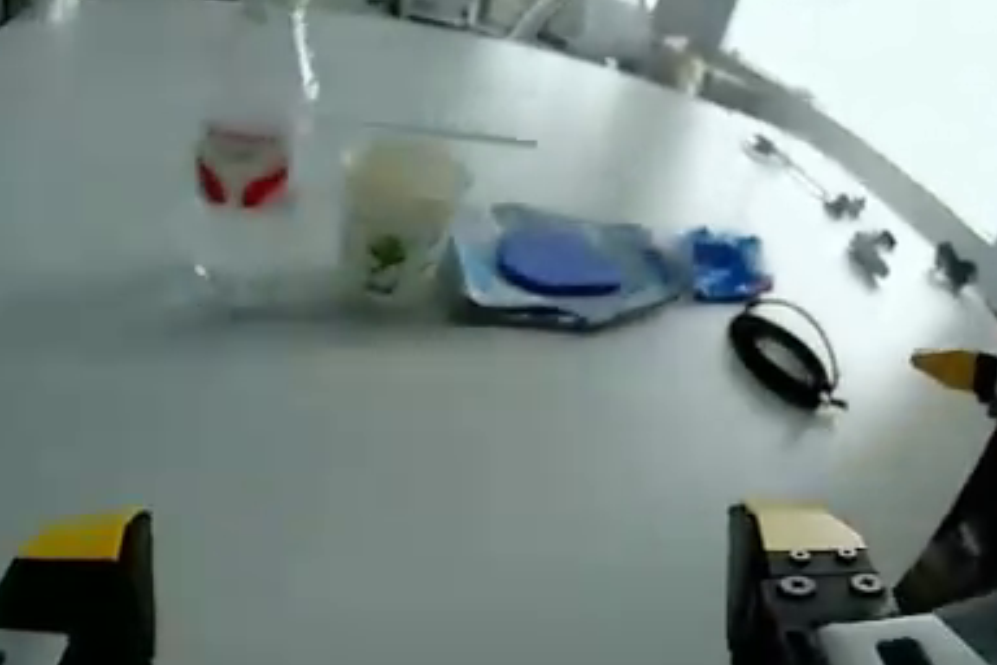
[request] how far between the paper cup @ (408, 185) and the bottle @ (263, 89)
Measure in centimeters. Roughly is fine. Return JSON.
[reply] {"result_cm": 10}
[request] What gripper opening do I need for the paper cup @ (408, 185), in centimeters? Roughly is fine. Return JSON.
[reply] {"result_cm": 5}
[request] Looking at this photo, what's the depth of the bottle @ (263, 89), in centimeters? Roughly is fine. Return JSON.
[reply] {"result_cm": 22}
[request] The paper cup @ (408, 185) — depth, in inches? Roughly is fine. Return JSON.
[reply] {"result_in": 12}
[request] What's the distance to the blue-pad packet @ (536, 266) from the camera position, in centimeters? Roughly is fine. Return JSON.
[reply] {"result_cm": 38}
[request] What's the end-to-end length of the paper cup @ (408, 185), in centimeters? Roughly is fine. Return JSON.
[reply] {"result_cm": 10}
